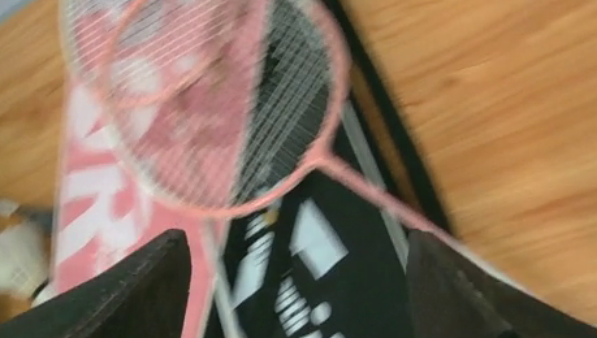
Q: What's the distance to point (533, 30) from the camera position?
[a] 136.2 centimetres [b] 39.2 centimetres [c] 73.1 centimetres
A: b
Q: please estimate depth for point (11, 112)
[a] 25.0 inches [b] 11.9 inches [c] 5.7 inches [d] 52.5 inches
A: a
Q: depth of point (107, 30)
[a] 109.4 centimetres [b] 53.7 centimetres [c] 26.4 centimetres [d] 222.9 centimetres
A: b
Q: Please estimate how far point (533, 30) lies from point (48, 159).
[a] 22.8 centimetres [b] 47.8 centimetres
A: b
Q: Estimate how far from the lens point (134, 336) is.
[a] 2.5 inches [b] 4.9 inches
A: b
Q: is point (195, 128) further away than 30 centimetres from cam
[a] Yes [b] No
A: a
